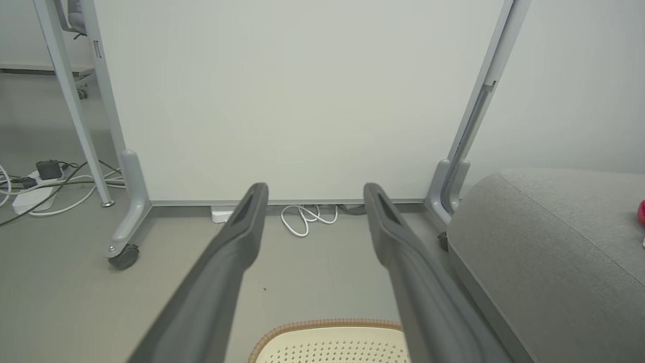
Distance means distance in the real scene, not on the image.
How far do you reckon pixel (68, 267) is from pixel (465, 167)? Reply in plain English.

Pixel (465, 167) lies at a distance from pixel (68, 267) of about 1.196 m.

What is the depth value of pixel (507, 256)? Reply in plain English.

Along the camera's viewing axis, pixel (507, 256) is 0.491 m out.

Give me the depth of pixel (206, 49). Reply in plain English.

Relative to the camera, pixel (206, 49) sits at a depth of 0.571 m.

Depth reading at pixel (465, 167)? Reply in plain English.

Pixel (465, 167) appears at a camera distance of 0.867 m.

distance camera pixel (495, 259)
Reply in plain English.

Measured from the camera, pixel (495, 259) is 0.519 m away.

